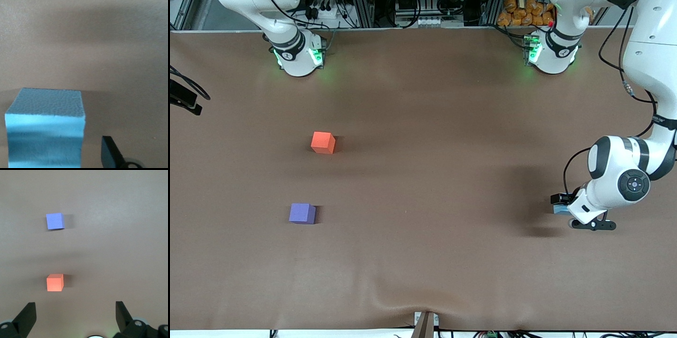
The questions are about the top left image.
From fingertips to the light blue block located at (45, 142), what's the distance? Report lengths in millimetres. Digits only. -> 37
